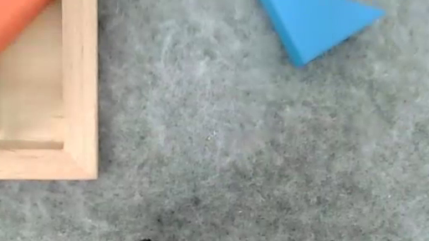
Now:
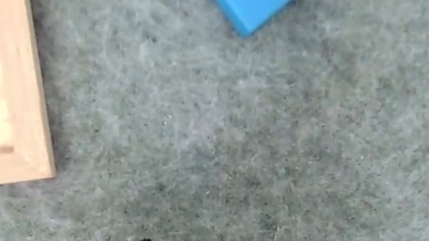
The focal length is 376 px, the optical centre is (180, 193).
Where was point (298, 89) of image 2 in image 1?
[339, 123]
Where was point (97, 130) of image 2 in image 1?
[143, 137]
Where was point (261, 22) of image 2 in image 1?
[317, 55]
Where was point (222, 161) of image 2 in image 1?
[258, 183]
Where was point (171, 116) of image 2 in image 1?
[215, 132]
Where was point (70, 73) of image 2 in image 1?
[125, 78]
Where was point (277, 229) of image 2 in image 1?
out of view
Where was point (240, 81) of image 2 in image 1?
[286, 108]
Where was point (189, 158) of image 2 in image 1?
[227, 175]
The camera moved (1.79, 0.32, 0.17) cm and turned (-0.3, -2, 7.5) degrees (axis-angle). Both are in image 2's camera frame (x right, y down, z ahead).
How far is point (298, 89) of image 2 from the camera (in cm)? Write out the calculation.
In image 1: (339, 123)
Lens distortion: small
Corrected for the turn = (339, 123) rotated by (0.3, 2, -7.5) degrees = (344, 99)
Parallax in x = 344 - 298 = 46 px
Pixels from centre = 344 - 180 = 164 px
Depth = (focal length * move right - pixels from centre * move ahead) / parallax = (376 * 1.79 - 164 * 0.17) / 46 = (673.04 - 27.88) / 46 = 645.16 / 46 = 14.0 cm
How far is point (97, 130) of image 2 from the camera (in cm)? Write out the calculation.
In image 1: (143, 137)
Lens distortion: small
Corrected for the turn = (143, 137) rotated by (0.3, 2, -7.5) degrees = (149, 140)
Parallax in x = 149 - 97 = 52 px
Pixels from centre = 149 - 180 = -31 px
Depth = (focal length * move right - pixels from centre * move ahead) / parallax = (376 * 1.79 - (-31) * 0.17) / 52 = (673.04 - (-5.27)) / 52 = 678.31 / 52 = 13.0 cm
